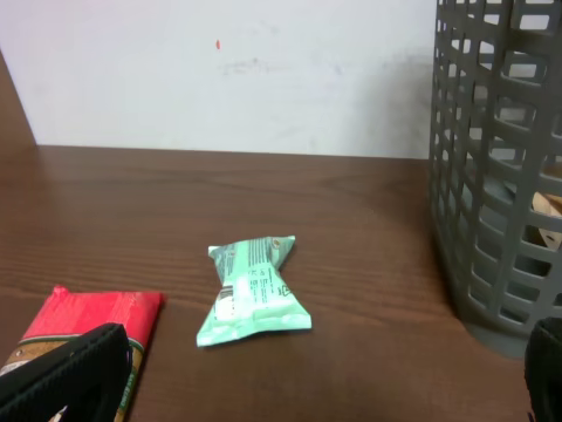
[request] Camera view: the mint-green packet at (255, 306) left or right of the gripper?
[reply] Left.
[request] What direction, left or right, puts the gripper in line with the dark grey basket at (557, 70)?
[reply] Right.
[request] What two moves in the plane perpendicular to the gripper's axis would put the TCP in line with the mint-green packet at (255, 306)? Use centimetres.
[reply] 4cm left / 13cm down.
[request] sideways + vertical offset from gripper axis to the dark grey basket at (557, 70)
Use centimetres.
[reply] 11cm right / 5cm up.
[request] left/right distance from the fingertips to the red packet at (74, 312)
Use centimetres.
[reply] 18cm left.
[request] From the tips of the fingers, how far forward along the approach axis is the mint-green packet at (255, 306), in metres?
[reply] Approx. 0.16m.
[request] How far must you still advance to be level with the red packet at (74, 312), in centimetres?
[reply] Approx. 16cm.
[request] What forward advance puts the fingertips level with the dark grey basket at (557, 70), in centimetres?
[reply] Approx. 11cm.
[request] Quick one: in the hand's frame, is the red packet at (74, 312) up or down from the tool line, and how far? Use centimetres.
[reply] 13cm down.
